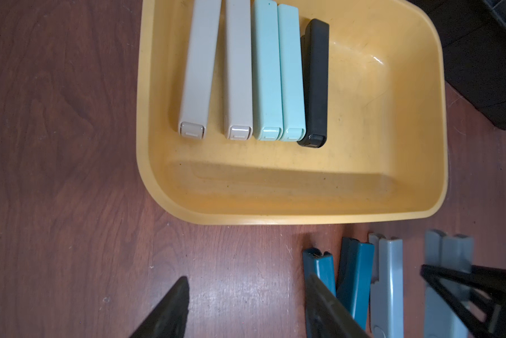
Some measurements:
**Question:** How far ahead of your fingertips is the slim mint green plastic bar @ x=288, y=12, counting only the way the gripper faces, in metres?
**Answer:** roughly 0.208 metres

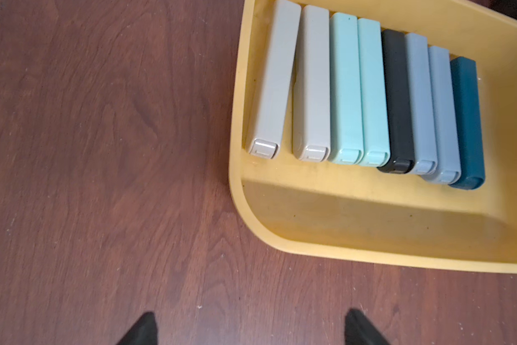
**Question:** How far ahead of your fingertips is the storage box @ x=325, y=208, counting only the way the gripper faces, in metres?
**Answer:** roughly 0.164 metres

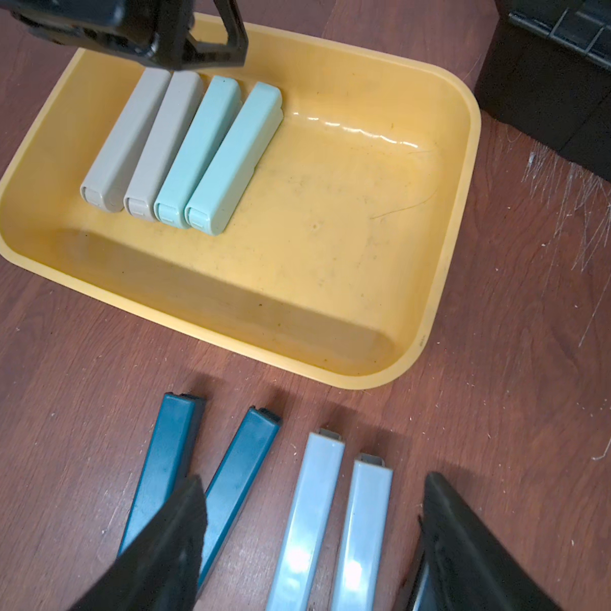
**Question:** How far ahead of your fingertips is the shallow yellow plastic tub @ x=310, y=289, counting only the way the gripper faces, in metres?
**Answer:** roughly 0.216 metres

